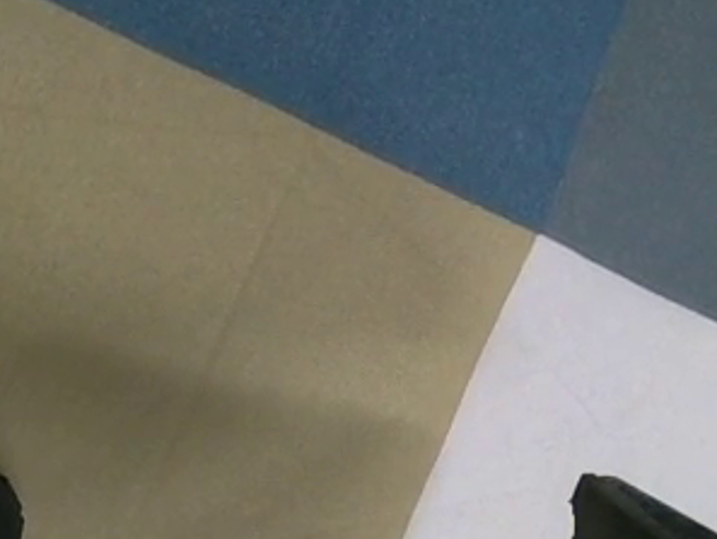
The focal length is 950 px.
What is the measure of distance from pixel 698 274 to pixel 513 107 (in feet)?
0.191

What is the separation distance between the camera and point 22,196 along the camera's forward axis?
138 mm

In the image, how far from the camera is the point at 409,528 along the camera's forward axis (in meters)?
0.178

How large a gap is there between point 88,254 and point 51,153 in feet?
0.051

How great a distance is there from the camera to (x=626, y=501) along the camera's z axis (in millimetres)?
127

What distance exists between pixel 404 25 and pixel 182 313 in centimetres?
5.9

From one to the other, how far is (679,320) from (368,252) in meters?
0.074

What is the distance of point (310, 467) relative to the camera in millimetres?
166

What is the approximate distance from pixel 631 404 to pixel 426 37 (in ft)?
0.285

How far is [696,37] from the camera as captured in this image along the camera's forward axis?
7.34 inches

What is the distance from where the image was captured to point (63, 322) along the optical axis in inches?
5.64

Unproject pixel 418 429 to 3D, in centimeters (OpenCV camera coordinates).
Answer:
(1.1, 3.0, 17.5)

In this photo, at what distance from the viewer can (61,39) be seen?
137mm

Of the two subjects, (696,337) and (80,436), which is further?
(696,337)

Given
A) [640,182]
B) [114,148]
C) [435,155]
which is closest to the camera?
[114,148]

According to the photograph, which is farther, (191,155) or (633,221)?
(633,221)

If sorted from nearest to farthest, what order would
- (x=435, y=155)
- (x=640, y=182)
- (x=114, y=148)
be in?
(x=114, y=148) → (x=435, y=155) → (x=640, y=182)

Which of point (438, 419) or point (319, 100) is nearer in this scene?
point (319, 100)

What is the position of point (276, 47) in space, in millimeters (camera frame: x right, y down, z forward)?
(-13, -34, 151)

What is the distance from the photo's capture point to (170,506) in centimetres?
15.6

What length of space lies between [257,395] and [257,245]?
0.025 meters

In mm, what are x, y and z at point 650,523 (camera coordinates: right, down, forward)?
(37, 32, 116)

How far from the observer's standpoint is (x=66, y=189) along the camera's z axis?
141 millimetres
